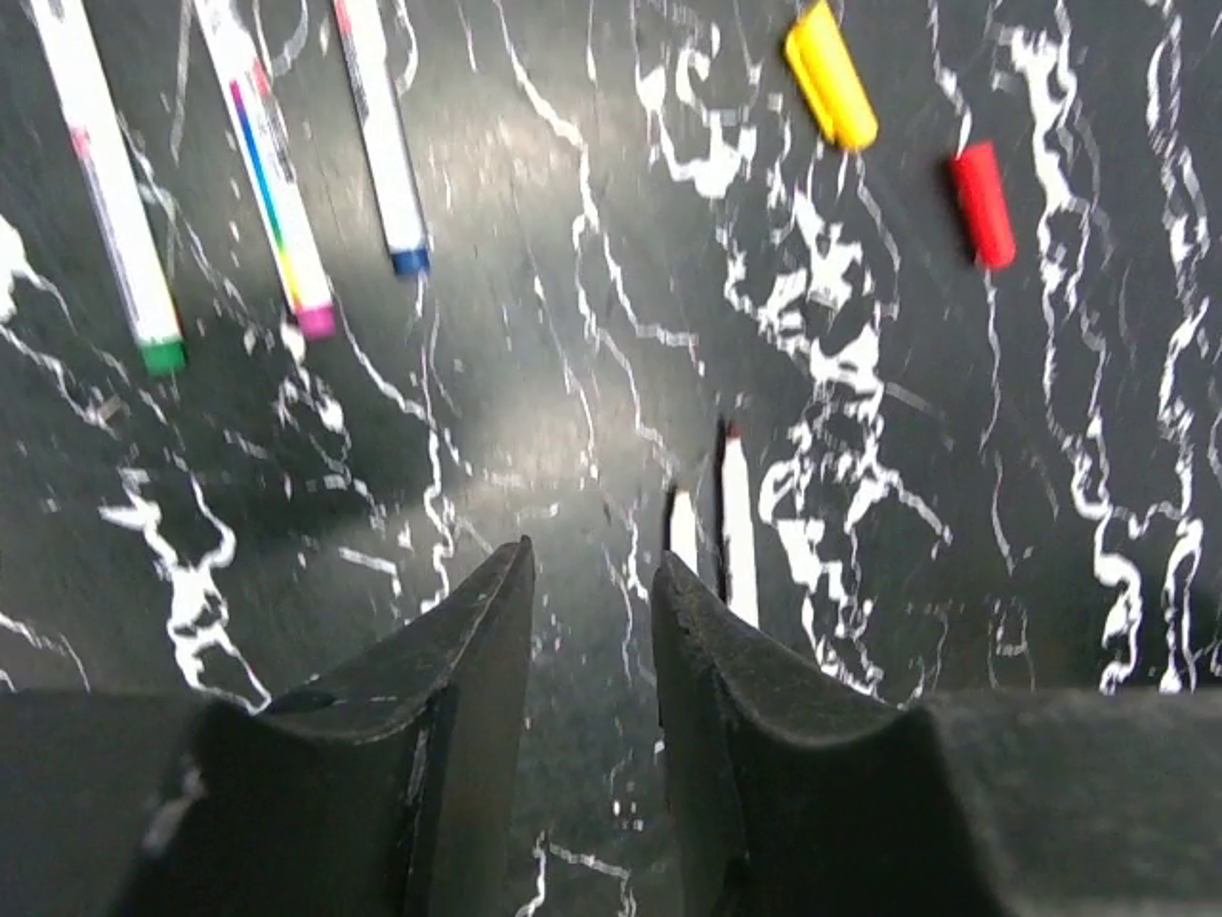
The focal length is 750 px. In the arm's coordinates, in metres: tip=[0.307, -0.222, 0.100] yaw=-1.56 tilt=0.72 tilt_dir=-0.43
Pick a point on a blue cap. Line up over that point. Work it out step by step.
Blue cap: at (409, 262)
Where the gripper would land: (496, 464)
Offset right in the picture: about -0.023 m
Offset up in the picture: about 0.058 m
Picture right, in the arm's axes = (cos(yaw), sin(yaw)) = (cos(-1.56), sin(-1.56)) = (0.011, -1.000)
Picture up, in the arm's axes = (-sin(yaw), cos(yaw)) = (1.000, 0.011)
Move = offset right * picture right + offset up * picture up = -0.023 * (0.011, -1.000) + 0.058 * (1.000, 0.011) = (0.058, 0.024) m
Goal = tip + move = (0.307, -0.222) + (0.058, 0.024) = (0.365, -0.198) m
Distance to move = sqrt(0.058^2 + 0.024^2) = 0.063 m
Lined up to begin with (within 0.02 m)? 0.063 >= 0.02, so no
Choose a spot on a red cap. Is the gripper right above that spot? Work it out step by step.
Red cap: at (978, 176)
Where the gripper would land: (496, 464)
Offset right in the picture: about 0.162 m
Offset up in the picture: about 0.088 m
Picture right, in the arm's axes = (cos(yaw), sin(yaw)) = (cos(-1.56), sin(-1.56)) = (0.011, -1.000)
Picture up, in the arm's axes = (-sin(yaw), cos(yaw)) = (1.000, 0.011)
Move = offset right * picture right + offset up * picture up = 0.162 * (0.011, -1.000) + 0.088 * (1.000, 0.011) = (0.090, -0.161) m
Goal = tip + move = (0.307, -0.222) + (0.090, -0.161) = (0.397, -0.383) m
Distance to move = sqrt(0.090^2 + (-0.161)^2) = 0.184 m
Lined up (within 0.02 m)? 0.184 >= 0.02, so no
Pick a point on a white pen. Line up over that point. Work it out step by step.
White pen: at (163, 352)
Where the gripper would land: (496, 464)
Offset right in the picture: about -0.085 m
Offset up in the picture: about 0.037 m
Picture right, in the arm's axes = (cos(yaw), sin(yaw)) = (cos(-1.56), sin(-1.56)) = (0.011, -1.000)
Picture up, in the arm's axes = (-sin(yaw), cos(yaw)) = (1.000, 0.011)
Move = offset right * picture right + offset up * picture up = -0.085 * (0.011, -1.000) + 0.037 * (1.000, 0.011) = (0.036, 0.085) m
Goal = tip + move = (0.307, -0.222) + (0.036, 0.085) = (0.343, -0.137) m
Distance to move = sqrt(0.036^2 + 0.085^2) = 0.092 m
Lined up to begin with (within 0.02 m)? 0.092 >= 0.02, so no
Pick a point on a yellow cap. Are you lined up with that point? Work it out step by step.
Yellow cap: at (816, 52)
Where the gripper would land: (496, 464)
Offset right in the picture: about 0.096 m
Offset up in the picture: about 0.119 m
Picture right, in the arm's axes = (cos(yaw), sin(yaw)) = (cos(-1.56), sin(-1.56)) = (0.011, -1.000)
Picture up, in the arm's axes = (-sin(yaw), cos(yaw)) = (1.000, 0.011)
Move = offset right * picture right + offset up * picture up = 0.096 * (0.011, -1.000) + 0.119 * (1.000, 0.011) = (0.120, -0.095) m
Goal = tip + move = (0.307, -0.222) + (0.120, -0.095) = (0.427, -0.317) m
Distance to move = sqrt(0.120^2 + (-0.095)^2) = 0.153 m
Lined up (within 0.02 m)? 0.153 >= 0.02, so no
